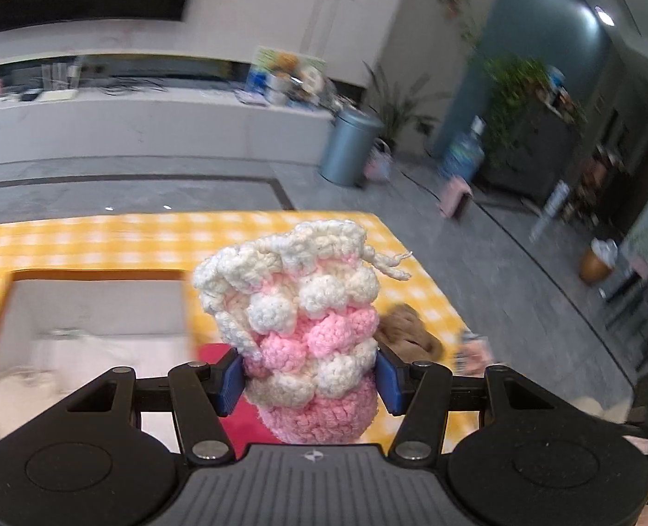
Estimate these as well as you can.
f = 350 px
Query: How far does the camera sit from point (576, 89)?
1: 2.4 m
2: 5.9 m
3: 3.7 m
4: 1.5 m
Result: 1
Query: What is the direct line distance between the pink-and-white crocheted pouch located at (307, 328) and point (107, 21)?
1: 0.6 m
2: 1.2 m
3: 0.9 m
4: 1.8 m
Result: 4
Query: What's the front-to-back distance from the pink-and-white crocheted pouch located at (307, 328) to point (525, 77), relative to the camera?
1: 1.8 m
2: 3.5 m
Result: 1
Query: what is distance between point (576, 89) and point (533, 373)
1: 3.0 m
2: 1.4 m
3: 0.3 m
4: 0.6 m
Result: 1
Query: Find the depth of point (418, 142).
1: 18.2 m
2: 2.3 m
3: 4.6 m
4: 9.1 m
Result: 2
Query: Which is farther away in this picture, point (483, 97) or point (107, 21)?
1: point (107, 21)
2: point (483, 97)
Result: 2
Query: need distance point (528, 298) to point (483, 97)
1: 5.1 m
2: 1.6 m
3: 2.8 m
Result: 2
